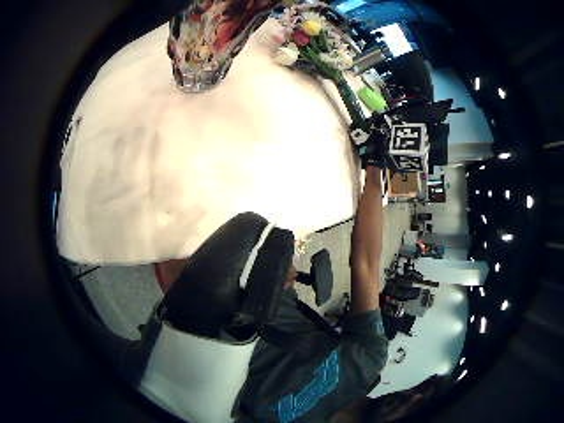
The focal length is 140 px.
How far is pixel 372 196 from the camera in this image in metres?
0.324
